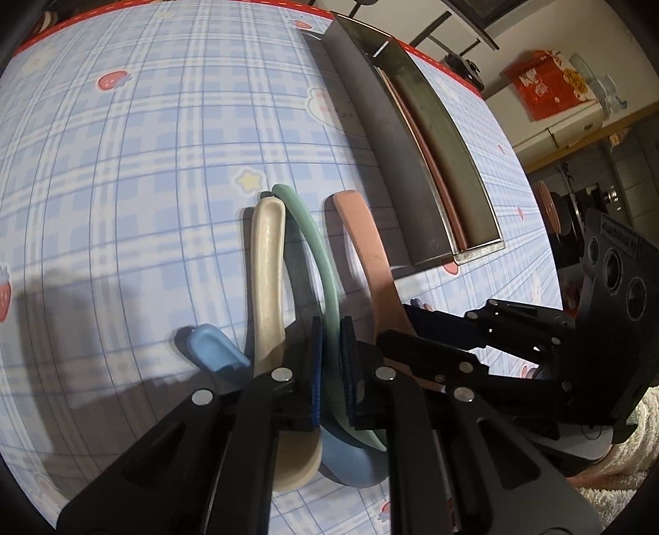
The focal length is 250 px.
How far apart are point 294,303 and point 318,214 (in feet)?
0.18

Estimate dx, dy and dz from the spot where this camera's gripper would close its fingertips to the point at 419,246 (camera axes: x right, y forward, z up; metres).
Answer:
(0.062, 0.036, 0.047)

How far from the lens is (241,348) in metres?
0.11

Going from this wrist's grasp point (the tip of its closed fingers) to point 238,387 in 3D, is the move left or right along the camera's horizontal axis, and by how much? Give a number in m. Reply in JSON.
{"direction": "left", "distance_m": 0.041}

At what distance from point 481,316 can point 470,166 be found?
0.14 meters

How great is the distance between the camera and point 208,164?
12.1cm

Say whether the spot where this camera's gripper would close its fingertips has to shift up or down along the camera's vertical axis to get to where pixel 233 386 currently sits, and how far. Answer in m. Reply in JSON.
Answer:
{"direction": "down", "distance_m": 0.022}

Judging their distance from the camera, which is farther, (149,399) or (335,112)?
(335,112)

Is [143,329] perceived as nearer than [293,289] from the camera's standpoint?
Yes

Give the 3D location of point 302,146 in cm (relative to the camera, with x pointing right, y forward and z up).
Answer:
(-1.8, 15.5, 7.8)

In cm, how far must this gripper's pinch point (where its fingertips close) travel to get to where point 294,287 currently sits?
2.9

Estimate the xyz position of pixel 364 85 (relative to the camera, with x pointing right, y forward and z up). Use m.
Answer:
(0.029, 0.173, 0.150)

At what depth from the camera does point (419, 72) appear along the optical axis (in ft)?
0.68

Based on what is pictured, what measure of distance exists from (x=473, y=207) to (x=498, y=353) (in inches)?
6.24

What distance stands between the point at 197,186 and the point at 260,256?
0.172 ft

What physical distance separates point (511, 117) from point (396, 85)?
5.778ft

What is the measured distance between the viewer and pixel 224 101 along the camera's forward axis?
0.13 metres

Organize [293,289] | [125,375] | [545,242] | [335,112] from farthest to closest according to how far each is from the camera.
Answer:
[545,242] > [335,112] > [293,289] > [125,375]

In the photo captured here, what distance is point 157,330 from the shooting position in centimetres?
9.3

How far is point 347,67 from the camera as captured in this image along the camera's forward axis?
184mm

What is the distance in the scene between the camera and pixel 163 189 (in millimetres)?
107

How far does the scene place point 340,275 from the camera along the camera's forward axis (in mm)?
146

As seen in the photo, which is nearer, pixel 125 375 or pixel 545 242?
pixel 125 375

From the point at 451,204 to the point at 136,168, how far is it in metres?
0.24

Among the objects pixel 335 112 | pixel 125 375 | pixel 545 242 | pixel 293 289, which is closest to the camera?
pixel 125 375

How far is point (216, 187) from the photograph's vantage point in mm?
122

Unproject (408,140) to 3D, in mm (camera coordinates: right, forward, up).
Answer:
(53, 151, 84)
